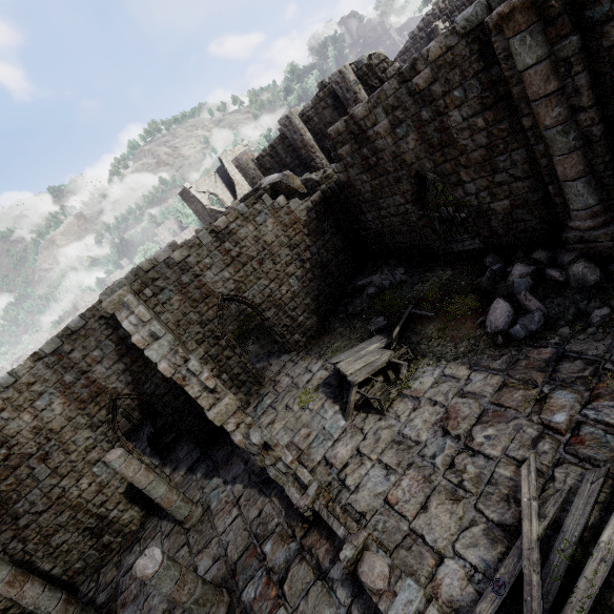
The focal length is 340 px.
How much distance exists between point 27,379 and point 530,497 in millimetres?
13881

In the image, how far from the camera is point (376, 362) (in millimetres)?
10455

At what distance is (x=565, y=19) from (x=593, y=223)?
4242 millimetres

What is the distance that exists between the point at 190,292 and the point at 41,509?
850 cm

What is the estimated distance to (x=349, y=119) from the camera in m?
11.3

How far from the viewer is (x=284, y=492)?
9.43 meters

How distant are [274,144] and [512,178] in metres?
18.3

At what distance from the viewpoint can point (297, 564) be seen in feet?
24.8

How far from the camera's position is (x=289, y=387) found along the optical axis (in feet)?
44.2

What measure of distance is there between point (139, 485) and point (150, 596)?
9.32ft

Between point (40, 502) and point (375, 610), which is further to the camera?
point (40, 502)

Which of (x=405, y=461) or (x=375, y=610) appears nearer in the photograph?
(x=375, y=610)

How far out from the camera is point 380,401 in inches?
362

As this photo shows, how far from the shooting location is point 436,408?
27.5 feet

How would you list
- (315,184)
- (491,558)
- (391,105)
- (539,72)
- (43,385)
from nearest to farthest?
(491,558), (539,72), (391,105), (43,385), (315,184)

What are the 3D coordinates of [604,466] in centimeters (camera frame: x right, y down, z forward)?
(484, 258, 545)

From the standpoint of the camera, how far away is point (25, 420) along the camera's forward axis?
1121cm

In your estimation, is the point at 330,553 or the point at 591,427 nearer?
the point at 591,427

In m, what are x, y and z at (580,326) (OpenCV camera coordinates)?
(6.28, 0.43, 7.56)

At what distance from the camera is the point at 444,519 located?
6.34 metres

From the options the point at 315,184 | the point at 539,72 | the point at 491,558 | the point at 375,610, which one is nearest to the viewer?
the point at 491,558

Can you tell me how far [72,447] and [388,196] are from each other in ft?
47.0

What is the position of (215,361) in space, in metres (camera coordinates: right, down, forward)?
(-3.68, 2.14, 13.70)
